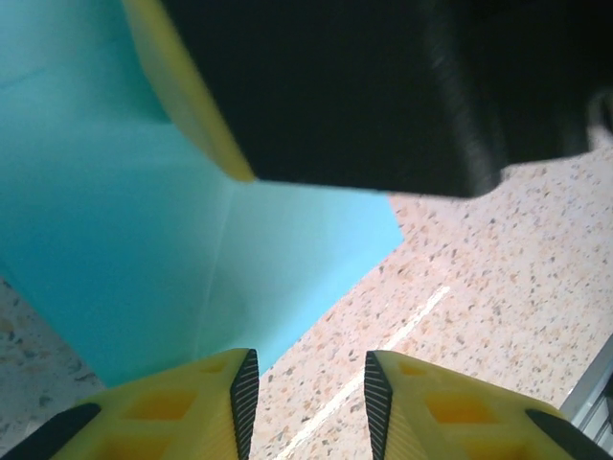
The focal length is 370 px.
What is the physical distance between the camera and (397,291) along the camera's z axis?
13.5 cm

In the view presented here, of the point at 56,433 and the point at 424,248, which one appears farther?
the point at 424,248

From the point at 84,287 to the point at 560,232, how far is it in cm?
20.9

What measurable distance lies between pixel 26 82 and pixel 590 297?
0.275 metres

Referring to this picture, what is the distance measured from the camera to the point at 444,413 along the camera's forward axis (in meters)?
0.068

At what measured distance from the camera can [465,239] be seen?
5.91 inches

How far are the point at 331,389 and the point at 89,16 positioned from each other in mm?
124

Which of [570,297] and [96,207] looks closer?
[96,207]

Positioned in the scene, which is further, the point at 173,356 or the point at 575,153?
the point at 173,356

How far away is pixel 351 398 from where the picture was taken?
0.133 meters

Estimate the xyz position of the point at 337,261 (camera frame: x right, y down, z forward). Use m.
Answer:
(0.010, 0.010, 0.120)

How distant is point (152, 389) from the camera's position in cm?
6.8

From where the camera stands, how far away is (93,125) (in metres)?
0.080

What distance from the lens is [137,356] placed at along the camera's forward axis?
0.305 ft

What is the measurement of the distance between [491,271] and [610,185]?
0.360 feet

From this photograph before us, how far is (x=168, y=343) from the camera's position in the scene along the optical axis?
0.316 ft

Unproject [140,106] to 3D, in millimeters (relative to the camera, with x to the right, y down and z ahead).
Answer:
(-38, -28, 84)

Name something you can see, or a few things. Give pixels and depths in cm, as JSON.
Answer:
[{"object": "creased sheet", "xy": [144, 240], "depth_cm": 8.9}]
